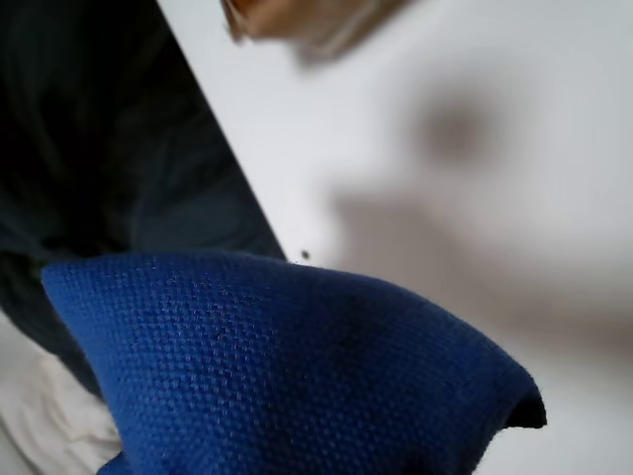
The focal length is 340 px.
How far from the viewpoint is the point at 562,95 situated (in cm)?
13.2

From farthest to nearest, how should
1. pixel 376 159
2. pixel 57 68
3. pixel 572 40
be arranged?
1. pixel 57 68
2. pixel 376 159
3. pixel 572 40

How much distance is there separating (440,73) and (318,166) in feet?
0.266

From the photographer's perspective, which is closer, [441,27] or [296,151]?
[441,27]

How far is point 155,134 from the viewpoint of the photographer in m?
0.339

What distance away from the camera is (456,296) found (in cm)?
19.8

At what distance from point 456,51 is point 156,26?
29.2cm

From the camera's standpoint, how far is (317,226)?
0.226m

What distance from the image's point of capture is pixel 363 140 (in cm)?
18.3

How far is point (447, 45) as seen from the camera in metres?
0.145

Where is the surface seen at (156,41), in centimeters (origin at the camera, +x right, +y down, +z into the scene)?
(-14.7, -18.8, 32.1)

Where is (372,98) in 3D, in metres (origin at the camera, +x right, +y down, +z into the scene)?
(0.029, -0.072, 0.172)

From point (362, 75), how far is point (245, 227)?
21.8 centimetres

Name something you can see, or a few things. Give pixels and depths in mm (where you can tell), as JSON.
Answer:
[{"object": "bag", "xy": [286, 376]}, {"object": "box", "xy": [296, 21], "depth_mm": 139}]

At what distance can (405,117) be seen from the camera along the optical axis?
0.167 meters

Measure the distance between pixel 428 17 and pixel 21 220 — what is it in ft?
1.419

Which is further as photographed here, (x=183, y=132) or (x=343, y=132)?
(x=183, y=132)

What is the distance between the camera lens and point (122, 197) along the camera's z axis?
1.231 ft
